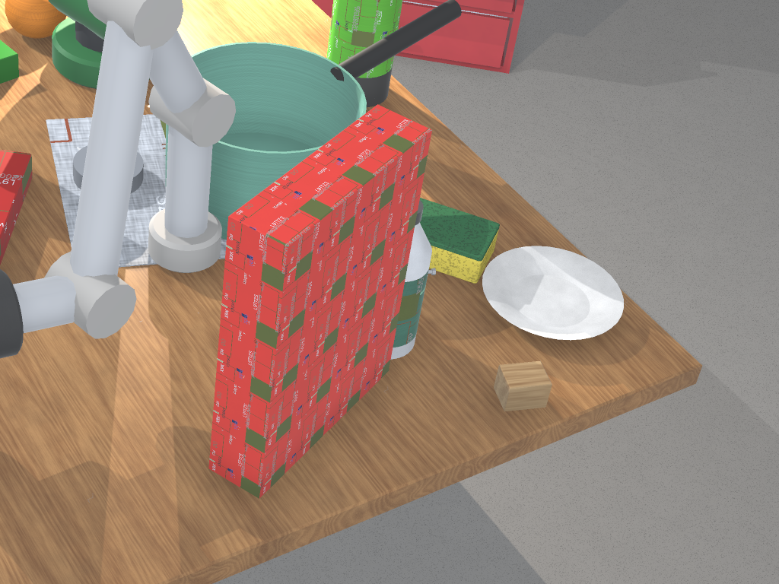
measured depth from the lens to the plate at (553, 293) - 4.9 feet
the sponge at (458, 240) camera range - 4.9 feet
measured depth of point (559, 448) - 8.7 feet
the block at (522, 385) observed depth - 4.4 feet
